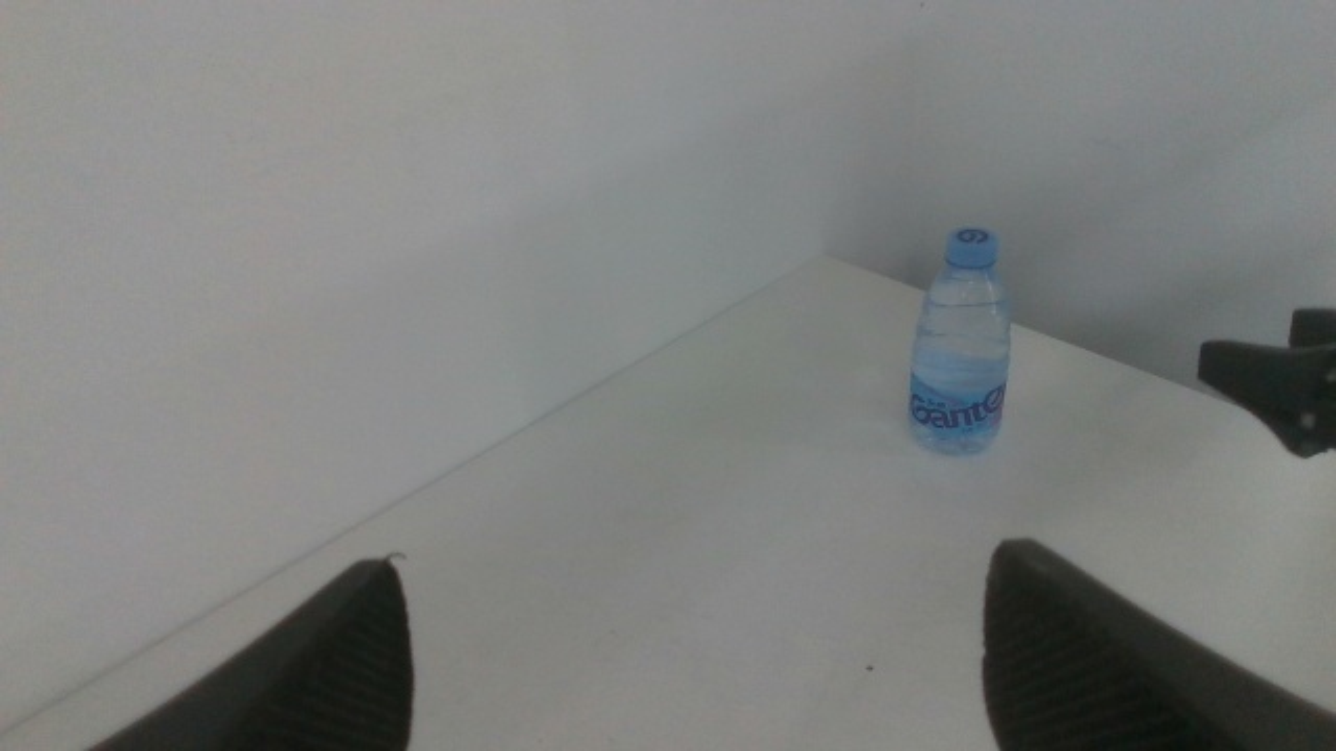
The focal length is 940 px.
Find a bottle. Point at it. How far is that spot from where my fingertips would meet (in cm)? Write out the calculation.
Where the fingertips would meet: at (700, 621), depth: about 11.9 cm
Bottle: at (961, 343), depth: about 61.8 cm
Forward = object depth - fingertip depth = 61.8 - 11.9 = 49.9 cm
Right of the fingertips: about 18.7 cm
Down from the fingertips: about -5.2 cm
Total distance = sqrt(forward^2 + right^2 + down^2) = sqrt(49.9^2 + 18.7^2 + (-5.2)^2) = 53.5 cm
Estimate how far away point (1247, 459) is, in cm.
64.4
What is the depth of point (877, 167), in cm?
96.4
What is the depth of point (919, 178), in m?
1.01
